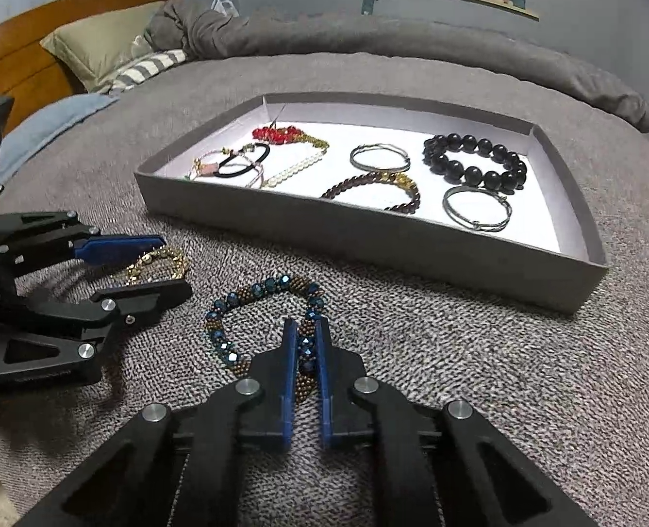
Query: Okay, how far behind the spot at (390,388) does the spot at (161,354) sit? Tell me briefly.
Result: Roughly 4.0 cm.
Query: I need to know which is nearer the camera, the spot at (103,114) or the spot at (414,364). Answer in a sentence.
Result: I'd say the spot at (414,364).
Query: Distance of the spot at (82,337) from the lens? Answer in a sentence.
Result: Its depth is about 9.1 cm.
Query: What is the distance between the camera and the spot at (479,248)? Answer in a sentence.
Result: The camera is 11.1 cm from the spot at (479,248).
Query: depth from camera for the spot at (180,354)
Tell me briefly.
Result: Depth: 11.9 cm.
